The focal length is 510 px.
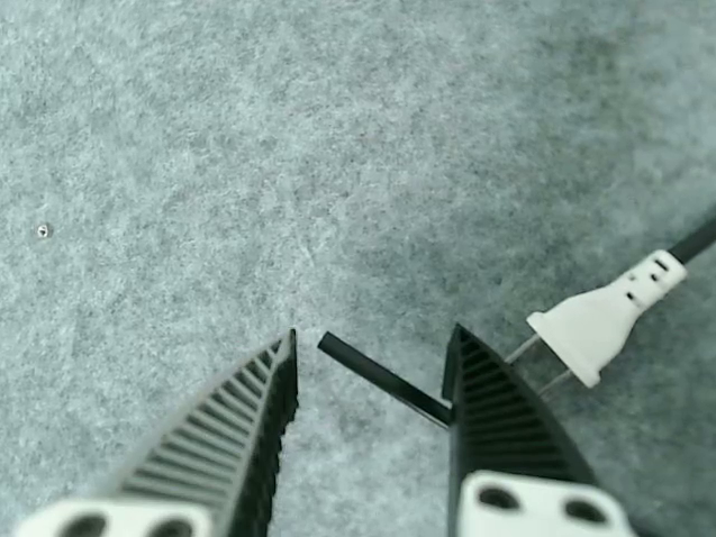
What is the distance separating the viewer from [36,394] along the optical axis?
0.18m

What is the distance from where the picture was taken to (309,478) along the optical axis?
0.509ft

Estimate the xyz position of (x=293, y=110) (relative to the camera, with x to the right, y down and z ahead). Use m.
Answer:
(-0.021, -0.051, 0.163)

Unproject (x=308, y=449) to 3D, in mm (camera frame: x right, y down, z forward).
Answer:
(-15, 55, 156)

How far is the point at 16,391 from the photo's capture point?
0.607 feet

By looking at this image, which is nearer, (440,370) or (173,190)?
(440,370)

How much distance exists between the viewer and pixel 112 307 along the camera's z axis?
0.577 feet

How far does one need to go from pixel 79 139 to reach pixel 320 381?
0.12 meters

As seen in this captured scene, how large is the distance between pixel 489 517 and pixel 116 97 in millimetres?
180

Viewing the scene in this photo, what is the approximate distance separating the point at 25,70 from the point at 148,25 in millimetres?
57

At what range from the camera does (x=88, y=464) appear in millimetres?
174

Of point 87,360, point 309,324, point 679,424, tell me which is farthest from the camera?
point 87,360

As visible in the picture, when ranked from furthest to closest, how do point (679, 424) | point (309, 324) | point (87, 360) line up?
1. point (87, 360)
2. point (309, 324)
3. point (679, 424)

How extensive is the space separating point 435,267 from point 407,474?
0.06 m

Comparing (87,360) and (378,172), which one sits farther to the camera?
(87,360)

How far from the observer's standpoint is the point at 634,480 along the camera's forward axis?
0.430ft

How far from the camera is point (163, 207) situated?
0.17 m

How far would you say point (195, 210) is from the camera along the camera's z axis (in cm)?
17.0

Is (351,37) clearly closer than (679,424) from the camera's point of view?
No

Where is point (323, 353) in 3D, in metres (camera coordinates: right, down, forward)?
(-0.011, 0.026, 0.156)

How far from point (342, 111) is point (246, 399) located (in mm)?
96

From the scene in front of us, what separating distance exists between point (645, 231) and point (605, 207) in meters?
0.01

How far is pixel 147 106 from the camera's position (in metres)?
0.18
